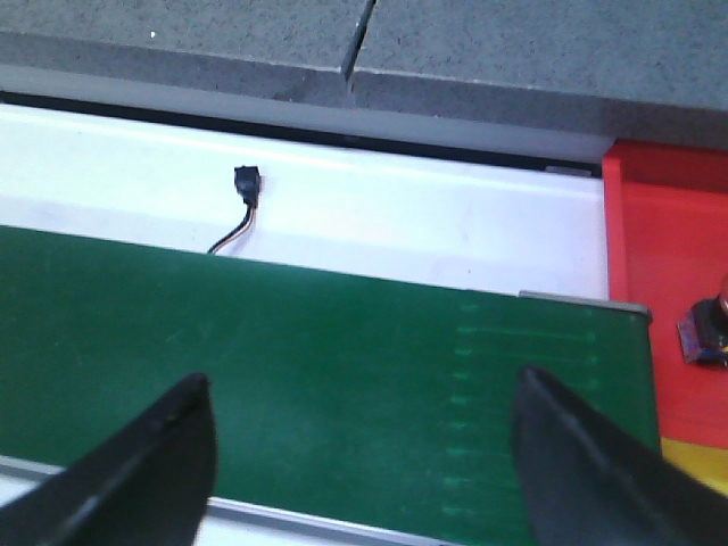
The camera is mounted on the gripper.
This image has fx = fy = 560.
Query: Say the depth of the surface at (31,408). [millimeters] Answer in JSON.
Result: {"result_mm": 321}
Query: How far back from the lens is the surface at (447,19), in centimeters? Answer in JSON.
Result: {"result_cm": 47.0}
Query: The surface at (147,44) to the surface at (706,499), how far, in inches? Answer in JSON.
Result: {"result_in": 19.5}
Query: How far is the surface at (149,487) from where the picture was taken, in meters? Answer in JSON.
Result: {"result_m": 0.089}
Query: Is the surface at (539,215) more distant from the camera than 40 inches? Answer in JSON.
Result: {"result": false}
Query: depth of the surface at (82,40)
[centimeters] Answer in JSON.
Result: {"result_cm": 47.1}
